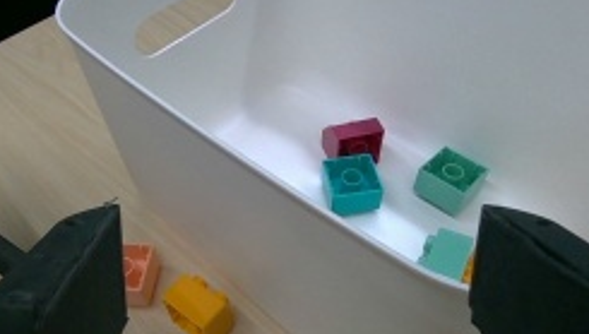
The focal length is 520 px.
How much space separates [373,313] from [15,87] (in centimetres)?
39.9

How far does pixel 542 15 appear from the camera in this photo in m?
0.27

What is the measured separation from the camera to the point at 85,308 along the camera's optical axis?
2.87 inches

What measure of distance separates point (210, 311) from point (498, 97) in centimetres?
20.3

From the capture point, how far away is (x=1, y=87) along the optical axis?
0.45 m

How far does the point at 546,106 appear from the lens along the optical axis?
29.4 centimetres

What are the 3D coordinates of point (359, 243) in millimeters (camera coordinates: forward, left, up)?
(159, -19, -23)

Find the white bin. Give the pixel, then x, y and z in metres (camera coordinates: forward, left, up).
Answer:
[224,154], at (0.184, 0.025, 0.004)

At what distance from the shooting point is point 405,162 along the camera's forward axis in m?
0.37

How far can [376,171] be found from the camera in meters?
0.33

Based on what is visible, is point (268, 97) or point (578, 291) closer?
point (578, 291)

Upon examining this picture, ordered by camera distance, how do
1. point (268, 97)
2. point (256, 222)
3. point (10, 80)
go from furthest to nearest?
point (10, 80) > point (268, 97) > point (256, 222)

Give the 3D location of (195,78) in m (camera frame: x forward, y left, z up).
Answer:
(0.356, 0.068, 0.060)

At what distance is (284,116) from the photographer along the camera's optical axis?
40.2 centimetres

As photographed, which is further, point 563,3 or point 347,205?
point 347,205

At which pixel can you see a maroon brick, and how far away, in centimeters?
(357,135), 34.2 centimeters

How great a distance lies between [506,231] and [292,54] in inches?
12.78

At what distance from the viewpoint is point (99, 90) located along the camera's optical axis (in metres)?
0.25

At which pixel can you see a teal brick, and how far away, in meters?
(349, 183), 0.329 meters

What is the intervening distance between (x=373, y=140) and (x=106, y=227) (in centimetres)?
28.4
